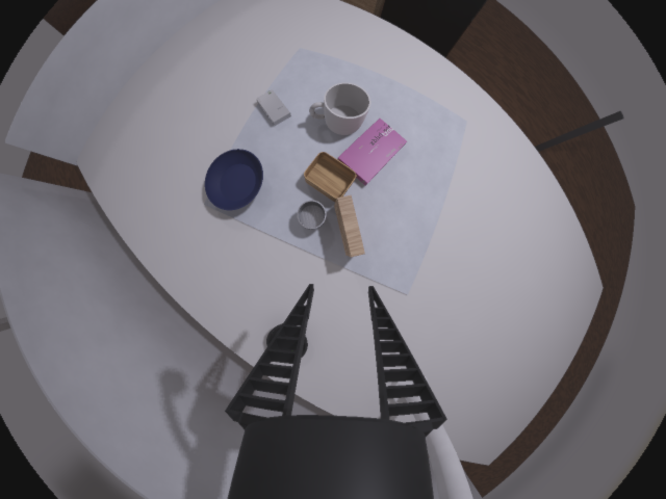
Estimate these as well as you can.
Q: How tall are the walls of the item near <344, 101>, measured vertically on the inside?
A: approximately 7 centimetres
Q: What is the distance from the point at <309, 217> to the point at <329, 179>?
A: approximately 8 centimetres
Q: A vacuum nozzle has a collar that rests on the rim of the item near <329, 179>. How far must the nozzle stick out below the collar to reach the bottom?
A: approximately 3 centimetres
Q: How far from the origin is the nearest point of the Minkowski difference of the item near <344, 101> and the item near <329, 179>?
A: approximately 6 centimetres
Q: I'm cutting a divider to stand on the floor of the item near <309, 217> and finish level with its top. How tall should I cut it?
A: approximately 4 centimetres
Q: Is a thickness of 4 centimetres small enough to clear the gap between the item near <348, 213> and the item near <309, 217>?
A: no
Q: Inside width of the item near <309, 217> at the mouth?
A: approximately 5 centimetres
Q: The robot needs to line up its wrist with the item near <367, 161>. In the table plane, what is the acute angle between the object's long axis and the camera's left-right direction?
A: approximately 48°
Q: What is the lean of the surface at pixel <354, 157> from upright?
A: approximately 90°
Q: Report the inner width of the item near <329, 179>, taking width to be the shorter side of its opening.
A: approximately 6 centimetres
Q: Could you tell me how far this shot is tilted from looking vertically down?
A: approximately 4°
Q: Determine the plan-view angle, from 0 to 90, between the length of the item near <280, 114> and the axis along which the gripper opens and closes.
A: approximately 55°
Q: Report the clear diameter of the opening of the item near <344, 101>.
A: approximately 8 centimetres
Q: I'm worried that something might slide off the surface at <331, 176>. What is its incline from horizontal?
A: approximately 0°
